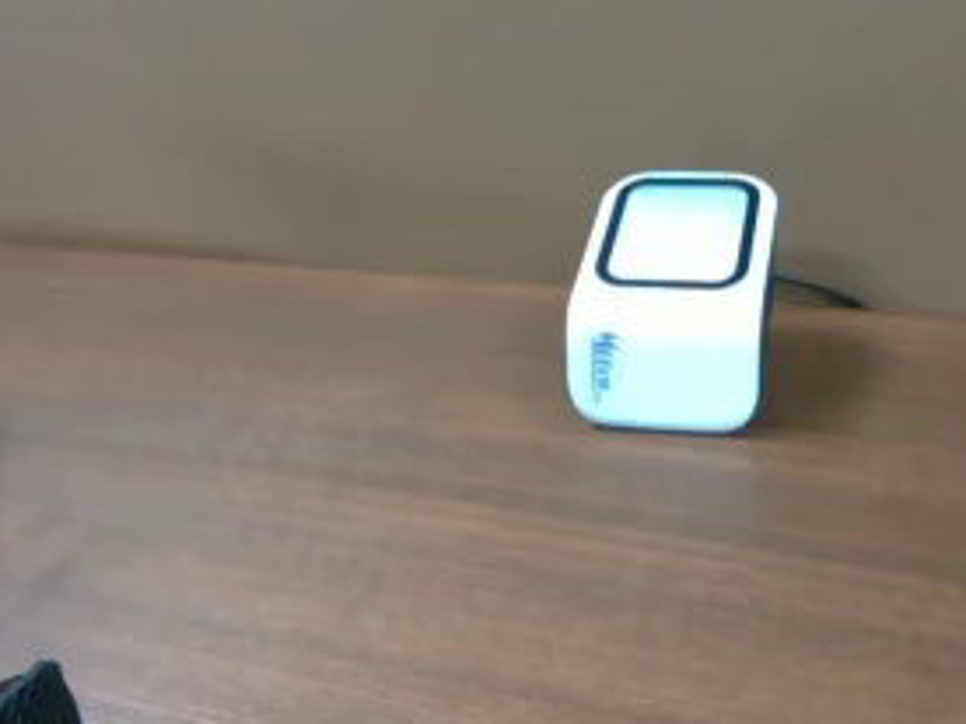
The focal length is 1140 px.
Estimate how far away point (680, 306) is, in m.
0.51
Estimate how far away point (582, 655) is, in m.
0.39
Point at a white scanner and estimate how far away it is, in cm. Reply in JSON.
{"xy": [673, 281], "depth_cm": 52.5}
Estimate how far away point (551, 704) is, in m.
0.37
